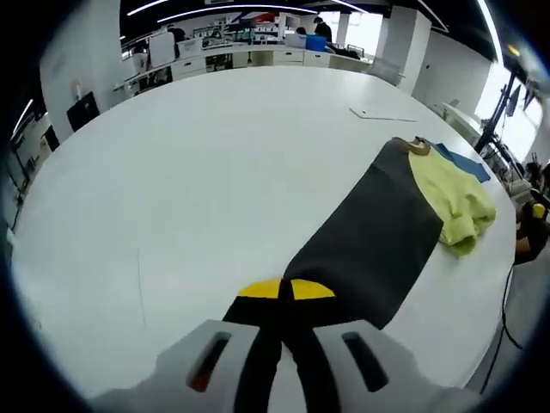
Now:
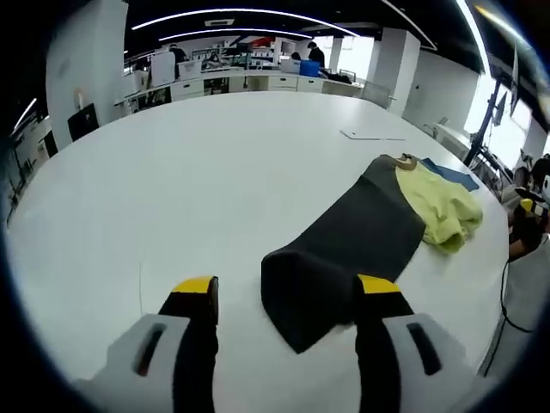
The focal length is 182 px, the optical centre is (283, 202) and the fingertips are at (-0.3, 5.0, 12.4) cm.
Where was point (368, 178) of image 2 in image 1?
[380, 167]
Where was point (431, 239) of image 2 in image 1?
[444, 239]
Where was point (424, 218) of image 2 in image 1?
[438, 212]
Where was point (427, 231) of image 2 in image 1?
[442, 230]
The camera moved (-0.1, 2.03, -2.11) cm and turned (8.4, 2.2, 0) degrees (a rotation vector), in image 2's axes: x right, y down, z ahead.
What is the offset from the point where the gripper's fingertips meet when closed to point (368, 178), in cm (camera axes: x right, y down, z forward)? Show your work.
In image 1: (380, 167)
Lens distortion: too large to triangulate
Depth by eye ≈ 28.9 cm
Right of the camera ≈ 14.7 cm
Down from the camera ≈ -4.1 cm
From the fingertips = (right, down, depth) - fingertips = (14.7, -4.1, 28.9) - (-0.3, 5.0, 12.4) = (15.0, -9.1, 16.5) cm
If I closed now, would that point be between the fingertips? no
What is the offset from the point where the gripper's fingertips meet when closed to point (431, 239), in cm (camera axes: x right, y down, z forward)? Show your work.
In image 1: (444, 239)
Lens distortion: noticeable, but triangulation still works here
Corrected for the turn = (444, 239) rotated by (-8.4, -2.2, 0) degrees = (438, 266)
Shift in y = 266 - 239 = 27 px
Pixels from centre = 266 - 202 = 64 px
Depth = (focal length · move down - pixels from centre · move ahead) / shift = (182 · 2.03 - 64 · (-2.11)) / 27 = (369.46 - (-135.04)) / 27 = 504.5 / 27 = 18.7 cm
Right of the camera ≈ 20.9 cm
Down from the camera ≈ 5.3 cm
From the fingertips = (right, down, depth) - fingertips = (20.9, 5.3, 18.7) - (-0.3, 5.0, 12.4) = (21.2, 0.3, 6.3) cm
If I closed now, would that point be between the fingertips? no
